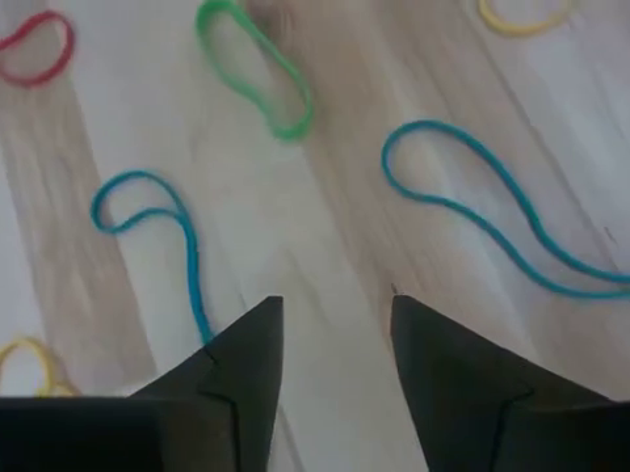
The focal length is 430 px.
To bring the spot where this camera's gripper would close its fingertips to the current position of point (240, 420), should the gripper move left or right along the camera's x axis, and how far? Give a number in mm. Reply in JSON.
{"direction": "left", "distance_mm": 17}

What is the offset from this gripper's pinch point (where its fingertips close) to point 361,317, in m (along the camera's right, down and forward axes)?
(0.010, 0.010, 0.043)

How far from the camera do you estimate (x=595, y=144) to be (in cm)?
14.6

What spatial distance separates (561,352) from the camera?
0.454 feet

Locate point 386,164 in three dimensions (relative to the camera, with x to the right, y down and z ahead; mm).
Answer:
(26, -26, 159)

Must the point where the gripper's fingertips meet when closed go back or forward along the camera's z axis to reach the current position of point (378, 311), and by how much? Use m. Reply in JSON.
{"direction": "forward", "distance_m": 0.042}

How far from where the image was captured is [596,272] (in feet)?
0.46

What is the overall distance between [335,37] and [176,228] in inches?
3.96

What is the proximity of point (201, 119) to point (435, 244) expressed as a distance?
10.7 centimetres

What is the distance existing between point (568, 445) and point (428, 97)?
0.14 metres

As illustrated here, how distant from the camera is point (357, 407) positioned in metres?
0.15

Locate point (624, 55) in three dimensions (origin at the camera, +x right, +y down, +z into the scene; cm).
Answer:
(10.5, -6.1, 14.9)

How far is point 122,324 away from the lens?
0.17m

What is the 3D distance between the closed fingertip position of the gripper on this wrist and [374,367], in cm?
5.0

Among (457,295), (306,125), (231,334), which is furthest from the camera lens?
(306,125)

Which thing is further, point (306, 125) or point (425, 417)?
point (306, 125)

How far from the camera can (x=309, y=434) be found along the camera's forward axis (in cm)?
15.0

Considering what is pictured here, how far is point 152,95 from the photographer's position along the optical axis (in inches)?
7.31

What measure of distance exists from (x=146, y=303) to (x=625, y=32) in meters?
0.20

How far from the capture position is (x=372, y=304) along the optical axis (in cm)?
15.3

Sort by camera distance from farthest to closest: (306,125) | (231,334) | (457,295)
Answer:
(306,125) > (457,295) > (231,334)

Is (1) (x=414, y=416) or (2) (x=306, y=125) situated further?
(2) (x=306, y=125)

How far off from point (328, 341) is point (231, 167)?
3.10 inches

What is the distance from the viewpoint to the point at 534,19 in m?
0.16

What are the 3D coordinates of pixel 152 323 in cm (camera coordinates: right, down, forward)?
(-6.5, 3.5, 16.9)

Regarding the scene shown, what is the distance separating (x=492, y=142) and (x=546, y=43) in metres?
0.04

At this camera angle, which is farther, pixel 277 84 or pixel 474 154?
pixel 277 84
